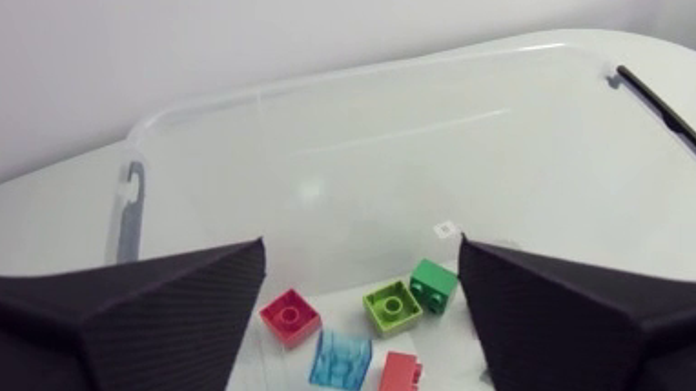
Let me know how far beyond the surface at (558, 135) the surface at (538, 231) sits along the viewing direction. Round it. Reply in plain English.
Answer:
The depth of the surface at (538, 231) minus the depth of the surface at (558, 135) comes out to 7 cm.
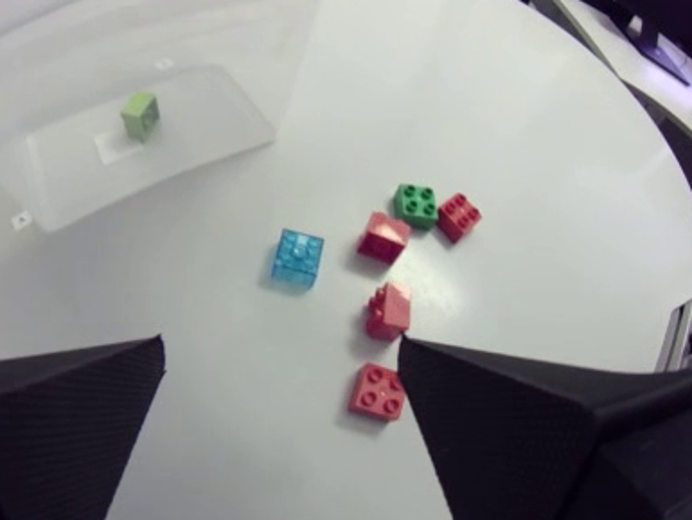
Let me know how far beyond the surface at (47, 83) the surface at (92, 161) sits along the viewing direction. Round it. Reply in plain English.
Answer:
The depth of the surface at (92, 161) minus the depth of the surface at (47, 83) comes out to 8 cm.
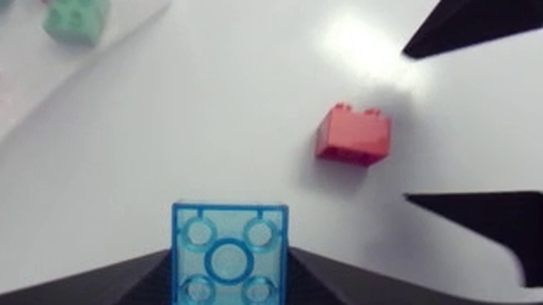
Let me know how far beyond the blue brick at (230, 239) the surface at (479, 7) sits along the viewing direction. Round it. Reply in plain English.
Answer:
The depth of the surface at (479, 7) minus the depth of the blue brick at (230, 239) comes out to 4 cm.
